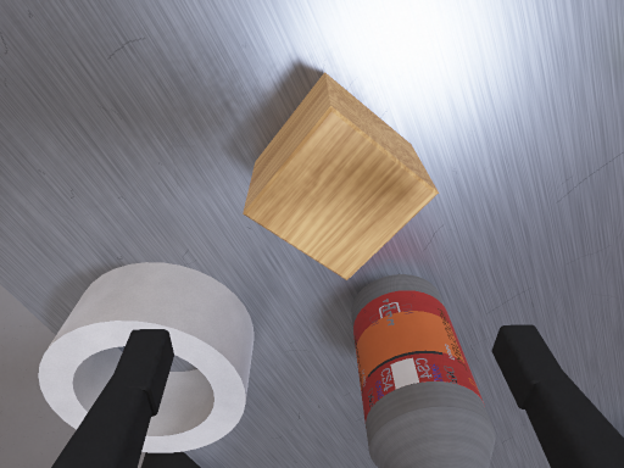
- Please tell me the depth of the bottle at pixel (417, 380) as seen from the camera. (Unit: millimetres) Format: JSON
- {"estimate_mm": 196}
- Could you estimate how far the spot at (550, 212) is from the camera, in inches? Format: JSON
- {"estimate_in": 9.4}
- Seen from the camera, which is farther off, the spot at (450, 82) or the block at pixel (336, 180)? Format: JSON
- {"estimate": "spot at (450, 82)"}
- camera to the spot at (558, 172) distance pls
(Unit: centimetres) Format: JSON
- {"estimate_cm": 22.7}
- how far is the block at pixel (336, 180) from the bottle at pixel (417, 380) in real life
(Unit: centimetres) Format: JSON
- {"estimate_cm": 9.8}
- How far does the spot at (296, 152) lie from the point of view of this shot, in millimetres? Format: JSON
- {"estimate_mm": 161}
